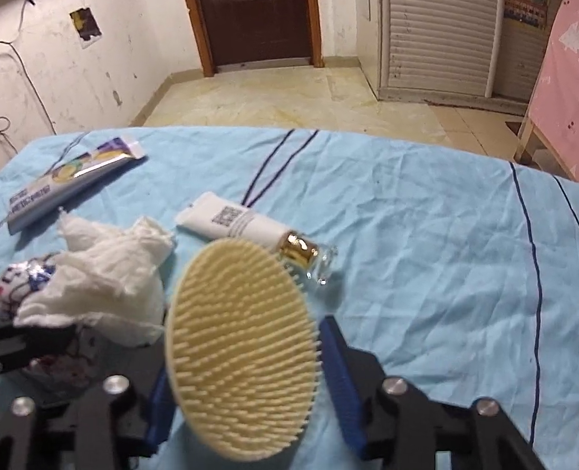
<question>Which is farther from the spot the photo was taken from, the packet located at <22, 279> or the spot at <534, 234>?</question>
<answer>spot at <534, 234></answer>
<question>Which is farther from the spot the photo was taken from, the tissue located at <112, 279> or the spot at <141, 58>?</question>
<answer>spot at <141, 58></answer>
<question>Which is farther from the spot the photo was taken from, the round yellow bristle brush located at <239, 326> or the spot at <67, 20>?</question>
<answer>spot at <67, 20></answer>
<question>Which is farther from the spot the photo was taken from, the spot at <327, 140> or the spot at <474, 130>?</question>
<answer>spot at <474, 130></answer>
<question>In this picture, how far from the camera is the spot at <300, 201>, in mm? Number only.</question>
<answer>174</answer>
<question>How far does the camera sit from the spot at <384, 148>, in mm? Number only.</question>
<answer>195</answer>
